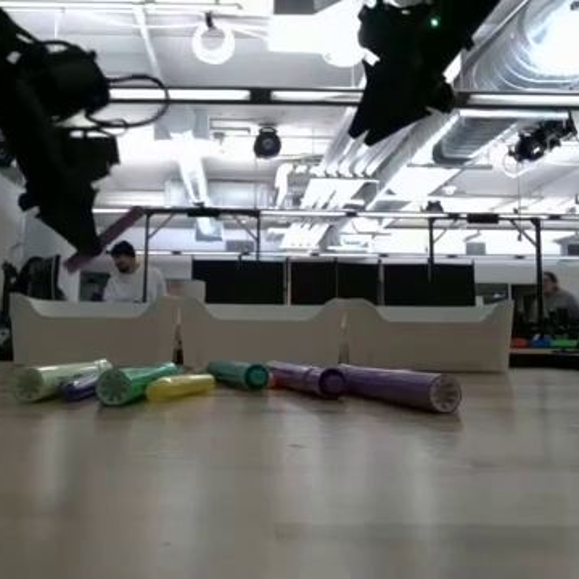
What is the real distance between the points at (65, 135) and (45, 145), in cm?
2.6
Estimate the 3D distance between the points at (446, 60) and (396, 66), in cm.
8.9
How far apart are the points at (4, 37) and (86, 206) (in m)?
0.18
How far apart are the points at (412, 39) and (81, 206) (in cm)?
39.6
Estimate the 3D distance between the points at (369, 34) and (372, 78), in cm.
5.9
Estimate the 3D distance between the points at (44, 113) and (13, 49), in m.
0.07
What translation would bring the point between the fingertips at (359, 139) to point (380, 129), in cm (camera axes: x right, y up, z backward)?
2.6, 1.3, -0.6
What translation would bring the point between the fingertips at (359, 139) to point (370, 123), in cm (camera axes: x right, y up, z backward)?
0.3, 0.6, 3.8
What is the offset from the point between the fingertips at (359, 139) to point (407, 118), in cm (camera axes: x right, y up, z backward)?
5.3, 2.1, 0.9
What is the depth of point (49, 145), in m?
0.56
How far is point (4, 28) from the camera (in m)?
0.53
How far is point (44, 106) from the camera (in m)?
0.57
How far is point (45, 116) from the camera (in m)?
0.57
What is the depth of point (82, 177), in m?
0.52
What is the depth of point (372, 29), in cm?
49.8
